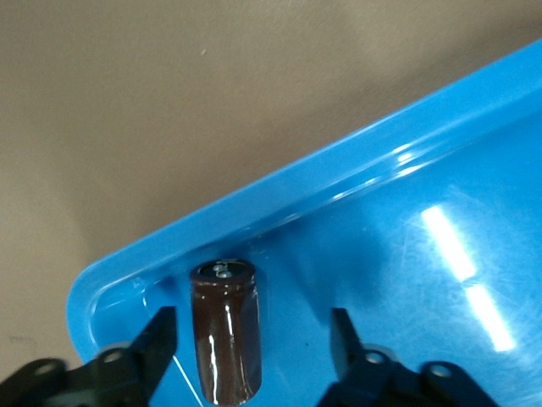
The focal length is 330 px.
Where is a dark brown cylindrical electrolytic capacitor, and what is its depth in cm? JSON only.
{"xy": [224, 294], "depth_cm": 12.3}
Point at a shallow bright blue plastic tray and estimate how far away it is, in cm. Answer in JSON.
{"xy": [405, 225], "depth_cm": 14.4}
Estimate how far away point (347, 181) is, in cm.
11.9
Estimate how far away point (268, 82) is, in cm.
14.5
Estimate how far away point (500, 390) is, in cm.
15.1
